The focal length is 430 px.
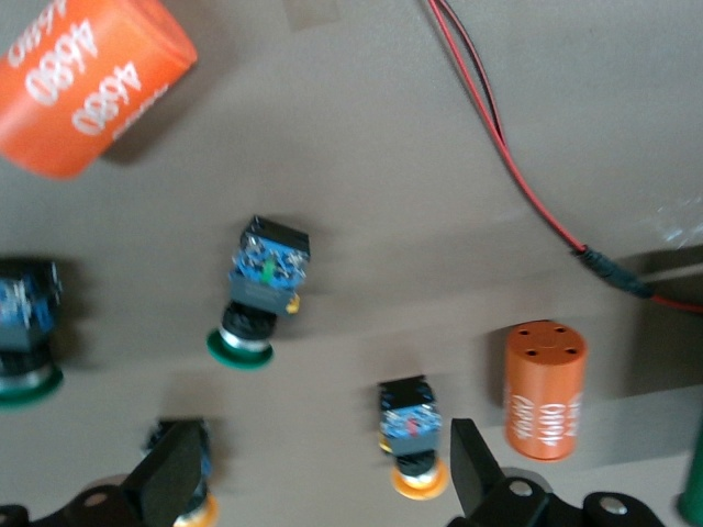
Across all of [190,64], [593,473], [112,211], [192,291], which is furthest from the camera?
[593,473]

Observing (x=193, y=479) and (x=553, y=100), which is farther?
(x=553, y=100)

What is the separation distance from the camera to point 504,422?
1.028 feet

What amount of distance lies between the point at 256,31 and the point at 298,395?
216mm

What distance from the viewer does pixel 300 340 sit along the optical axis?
0.269 meters

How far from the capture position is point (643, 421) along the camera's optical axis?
1.050ft

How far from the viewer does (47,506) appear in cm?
31.2

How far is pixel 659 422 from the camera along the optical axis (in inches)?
12.66

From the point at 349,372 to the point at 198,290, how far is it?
11.0 cm

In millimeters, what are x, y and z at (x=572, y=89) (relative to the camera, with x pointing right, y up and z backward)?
(111, 91, -215)

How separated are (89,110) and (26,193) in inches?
3.27

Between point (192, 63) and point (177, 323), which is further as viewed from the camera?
point (177, 323)

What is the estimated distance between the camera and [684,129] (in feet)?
0.746

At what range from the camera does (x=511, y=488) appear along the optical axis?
0.343ft

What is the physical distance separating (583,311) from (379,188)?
159 mm

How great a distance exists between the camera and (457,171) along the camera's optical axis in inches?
9.02

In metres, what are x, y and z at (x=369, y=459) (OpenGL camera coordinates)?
(0.011, -0.144, -0.318)
